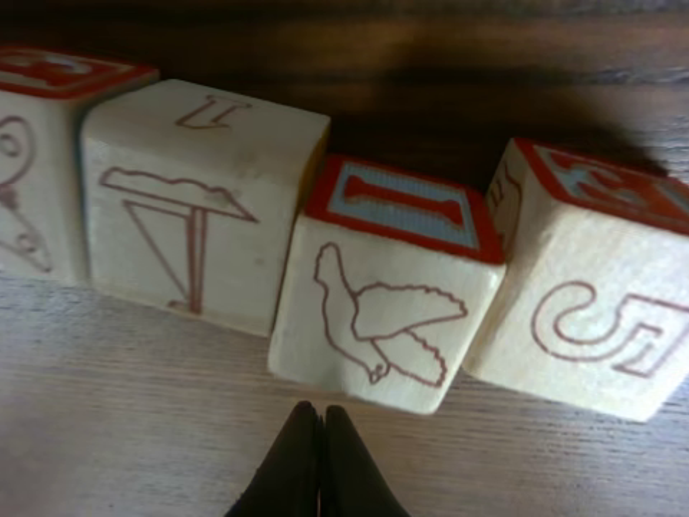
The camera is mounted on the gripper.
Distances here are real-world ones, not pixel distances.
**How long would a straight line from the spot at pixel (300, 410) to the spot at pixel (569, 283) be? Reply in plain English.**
Around 2.0 inches.

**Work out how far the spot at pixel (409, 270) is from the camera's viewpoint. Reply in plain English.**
Somewhere near 2.6 inches.

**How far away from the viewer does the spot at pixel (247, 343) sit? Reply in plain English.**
4.5 inches, roughly.

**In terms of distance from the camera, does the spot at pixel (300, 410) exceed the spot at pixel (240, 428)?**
No.

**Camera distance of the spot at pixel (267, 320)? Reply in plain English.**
That's 2.9 inches.

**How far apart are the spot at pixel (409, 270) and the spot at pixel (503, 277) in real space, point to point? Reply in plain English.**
It comes to 0.5 inches.

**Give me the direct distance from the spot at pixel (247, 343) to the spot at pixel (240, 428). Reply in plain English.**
About 1.3 inches.

